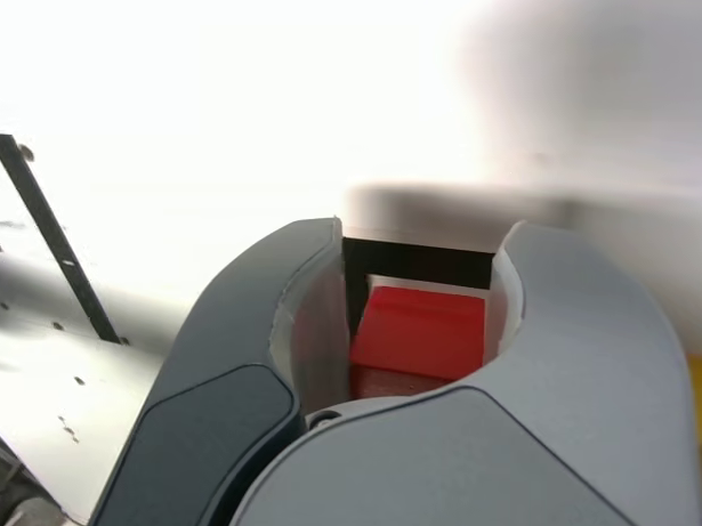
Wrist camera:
(1) Determine whether the spot at (279, 66) or the spot at (155, 110) is closer to the camera.
Solution: spot at (279, 66)
(2) The spot at (464, 94) closer than the spot at (94, 158)? Write 1 for yes and 0 for no.
Solution: 1
(3) Which is more close to camera, the spot at (81, 213) or the spot at (59, 95)?
Solution: spot at (59, 95)
(4) What's the depth of the spot at (356, 291) in this frame in centimetres? Number only.
Solution: 20.8
(5) The spot at (155, 110) to the spot at (356, 291), how far in centimetres? Number only.
Solution: 11.8
